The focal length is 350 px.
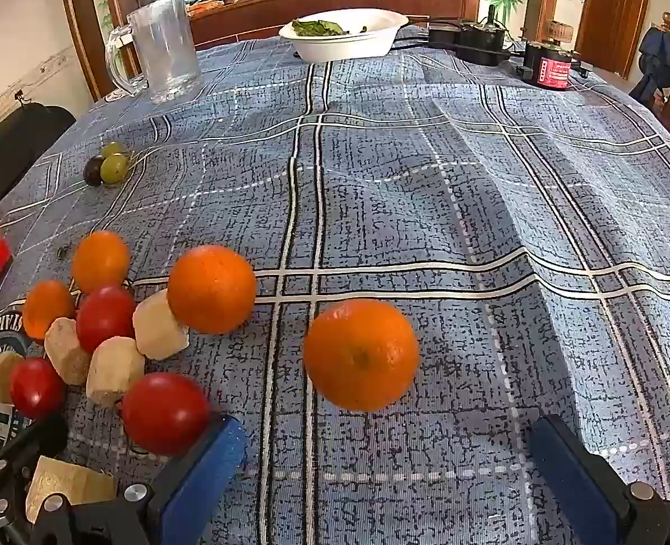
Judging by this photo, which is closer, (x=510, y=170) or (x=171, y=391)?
(x=171, y=391)

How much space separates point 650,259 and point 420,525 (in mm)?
185

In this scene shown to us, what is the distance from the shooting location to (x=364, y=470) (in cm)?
9.7

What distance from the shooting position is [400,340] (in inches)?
3.79

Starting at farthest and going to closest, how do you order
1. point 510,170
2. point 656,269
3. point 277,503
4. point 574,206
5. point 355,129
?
point 355,129 → point 510,170 → point 574,206 → point 656,269 → point 277,503

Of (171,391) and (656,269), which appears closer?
(171,391)

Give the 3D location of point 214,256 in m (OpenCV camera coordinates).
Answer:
(-0.046, -0.007, 0.125)

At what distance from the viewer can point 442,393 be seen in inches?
4.35

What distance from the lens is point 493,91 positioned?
0.261 m

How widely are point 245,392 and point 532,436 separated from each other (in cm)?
10.5

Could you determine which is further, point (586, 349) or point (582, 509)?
point (586, 349)

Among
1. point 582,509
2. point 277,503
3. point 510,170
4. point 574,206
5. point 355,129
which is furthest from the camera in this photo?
point 355,129

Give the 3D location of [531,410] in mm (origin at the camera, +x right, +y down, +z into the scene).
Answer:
(68, 47, 100)

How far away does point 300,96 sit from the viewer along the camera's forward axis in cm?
27.9

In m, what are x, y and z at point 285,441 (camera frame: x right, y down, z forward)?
(-0.018, 0.057, 0.107)

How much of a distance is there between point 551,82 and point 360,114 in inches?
9.73

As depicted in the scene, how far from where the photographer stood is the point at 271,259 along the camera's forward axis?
163mm

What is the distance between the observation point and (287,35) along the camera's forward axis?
33.2 centimetres

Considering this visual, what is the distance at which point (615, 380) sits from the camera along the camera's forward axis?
0.099 m

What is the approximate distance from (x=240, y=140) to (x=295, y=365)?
20.2 cm

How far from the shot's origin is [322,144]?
0.728ft

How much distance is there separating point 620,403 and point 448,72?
34.7 cm

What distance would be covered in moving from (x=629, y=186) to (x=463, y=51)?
0.963ft
